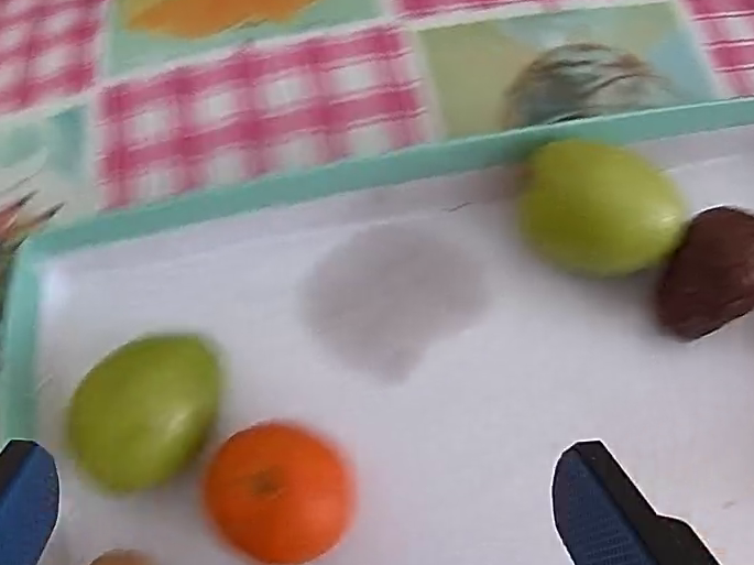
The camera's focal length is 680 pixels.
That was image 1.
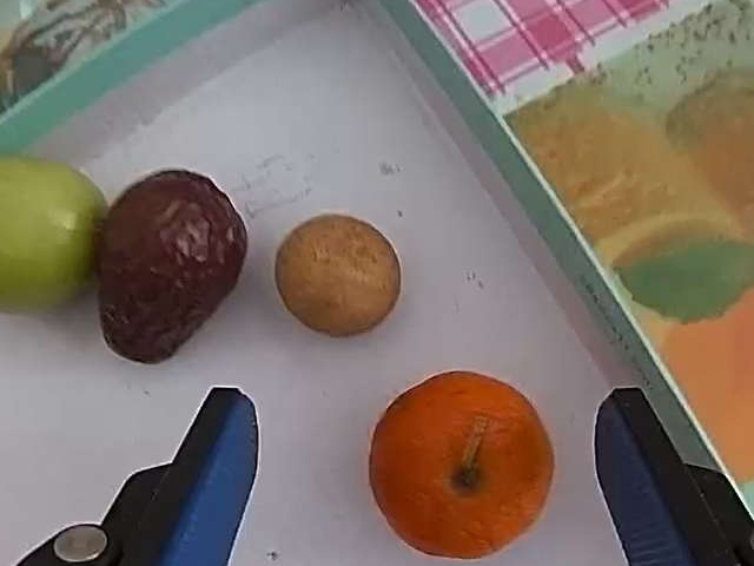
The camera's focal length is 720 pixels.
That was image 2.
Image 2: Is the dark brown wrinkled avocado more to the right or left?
left
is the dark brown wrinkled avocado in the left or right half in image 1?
right
